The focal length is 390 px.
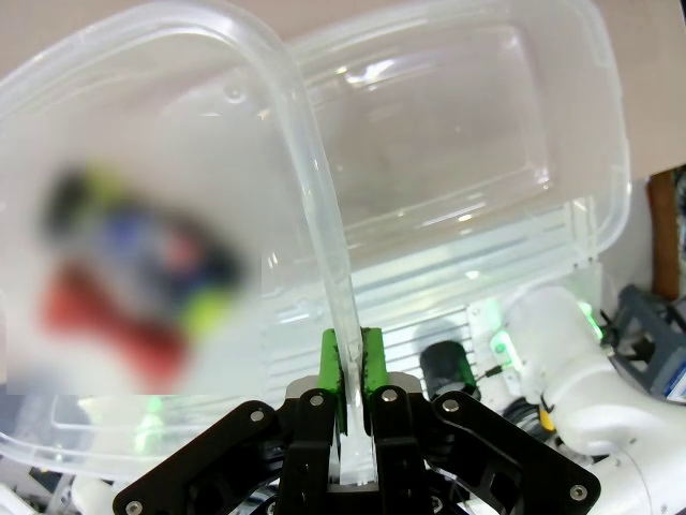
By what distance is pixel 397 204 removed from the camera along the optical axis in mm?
353

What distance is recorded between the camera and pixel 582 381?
400mm

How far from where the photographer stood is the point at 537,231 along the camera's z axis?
365 millimetres

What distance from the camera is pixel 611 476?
0.988ft

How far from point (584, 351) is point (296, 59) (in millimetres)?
483

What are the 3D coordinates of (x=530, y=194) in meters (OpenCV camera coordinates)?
(0.182, -0.069, 0.347)

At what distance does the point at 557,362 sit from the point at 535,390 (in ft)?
0.203

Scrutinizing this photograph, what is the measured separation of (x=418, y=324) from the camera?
0.595 metres

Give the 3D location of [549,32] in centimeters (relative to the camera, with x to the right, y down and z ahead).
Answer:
(18.6, -21.1, 27.3)

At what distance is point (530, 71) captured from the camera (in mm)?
292

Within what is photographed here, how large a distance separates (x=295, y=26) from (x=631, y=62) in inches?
13.06

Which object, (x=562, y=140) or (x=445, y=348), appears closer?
(x=562, y=140)

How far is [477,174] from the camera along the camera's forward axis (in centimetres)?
33.9

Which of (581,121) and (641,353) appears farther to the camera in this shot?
(641,353)

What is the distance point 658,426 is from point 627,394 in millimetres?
62

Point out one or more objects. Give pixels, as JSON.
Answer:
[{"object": "cans", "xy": [129, 279]}]

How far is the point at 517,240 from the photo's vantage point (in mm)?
370

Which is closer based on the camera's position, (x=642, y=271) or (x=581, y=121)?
(x=581, y=121)
